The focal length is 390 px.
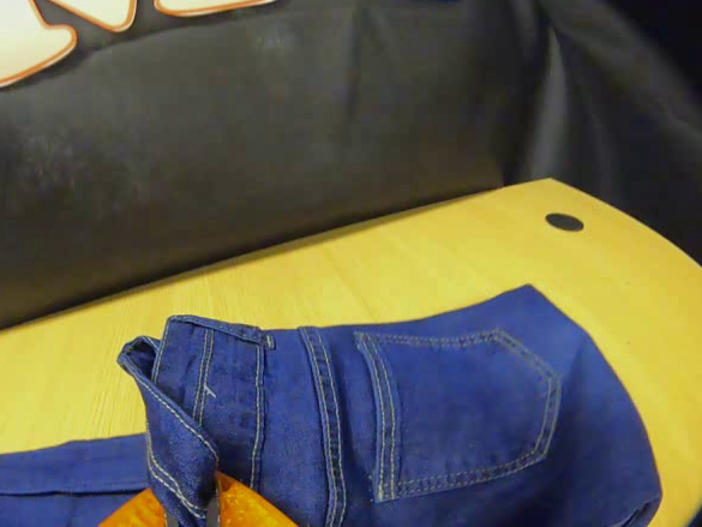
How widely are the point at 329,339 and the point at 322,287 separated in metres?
0.162

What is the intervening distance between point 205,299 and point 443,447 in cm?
31.2

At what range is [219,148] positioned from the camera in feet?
1.284

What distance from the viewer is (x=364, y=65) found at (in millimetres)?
418

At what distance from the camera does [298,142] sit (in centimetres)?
42.8

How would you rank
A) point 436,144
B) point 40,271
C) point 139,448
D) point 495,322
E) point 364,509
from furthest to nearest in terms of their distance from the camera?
point 436,144
point 40,271
point 495,322
point 139,448
point 364,509

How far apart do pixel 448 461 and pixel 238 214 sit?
37.5 centimetres

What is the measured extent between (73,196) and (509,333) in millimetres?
444

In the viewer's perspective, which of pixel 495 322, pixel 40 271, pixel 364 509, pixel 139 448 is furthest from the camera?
pixel 40 271

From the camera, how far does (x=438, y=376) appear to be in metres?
0.213

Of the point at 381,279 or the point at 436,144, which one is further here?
the point at 436,144

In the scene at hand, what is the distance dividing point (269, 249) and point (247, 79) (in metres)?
0.239

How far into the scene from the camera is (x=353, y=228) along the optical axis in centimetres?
50.6

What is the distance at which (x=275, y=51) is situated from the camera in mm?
371

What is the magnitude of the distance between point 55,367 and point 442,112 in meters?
0.607

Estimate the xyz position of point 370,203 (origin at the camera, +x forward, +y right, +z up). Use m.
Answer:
(0.505, 0.029, 0.089)

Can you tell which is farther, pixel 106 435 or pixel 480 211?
pixel 480 211

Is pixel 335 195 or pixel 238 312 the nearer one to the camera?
pixel 238 312

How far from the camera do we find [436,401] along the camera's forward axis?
7.69 inches

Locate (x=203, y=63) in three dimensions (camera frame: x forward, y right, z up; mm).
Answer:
(343, -129, 254)

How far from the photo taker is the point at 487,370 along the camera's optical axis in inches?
8.46

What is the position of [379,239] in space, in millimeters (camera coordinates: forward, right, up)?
(473, 37, 33)

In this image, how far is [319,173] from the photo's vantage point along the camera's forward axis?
0.457 metres
